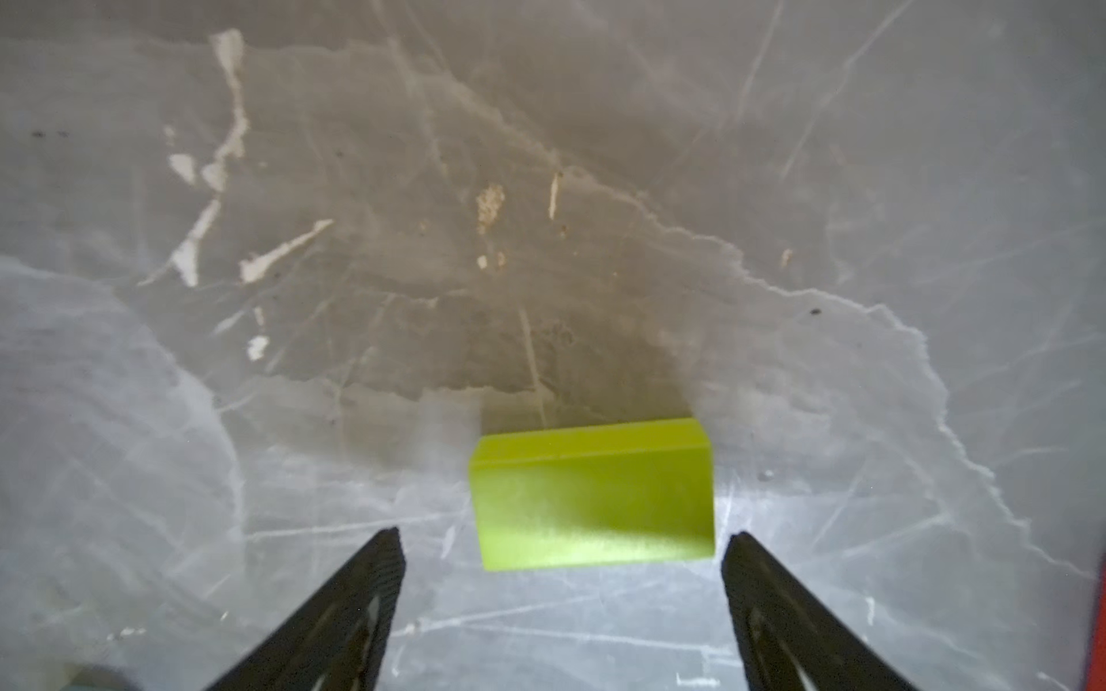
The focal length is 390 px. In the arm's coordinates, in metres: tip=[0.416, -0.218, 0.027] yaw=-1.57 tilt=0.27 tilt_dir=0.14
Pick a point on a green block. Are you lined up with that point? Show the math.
Green block: at (592, 497)
Where the gripper would land: (556, 541)
Gap right in the picture ≈ 0.009 m
Gap up in the picture ≈ 0.012 m
Picture right, in the arm's axes = (cos(yaw), sin(yaw)) = (cos(-1.57), sin(-1.57)) = (0.001, -1.000)
Picture up, in the arm's axes = (-sin(yaw), cos(yaw)) = (1.000, 0.001)
Move = gap right × picture right + gap up × picture up = 0.009 × (0.001, -1.000) + 0.012 × (1.000, 0.001) = (0.012, -0.009) m
Goal = tip + move = (0.416, -0.218) + (0.012, -0.009) = (0.428, -0.227) m
Distance to move = √(0.012² + (-0.009)²) = 0.015 m
Lined up (within 0.02 m)? 0.015 < 0.02, so yes
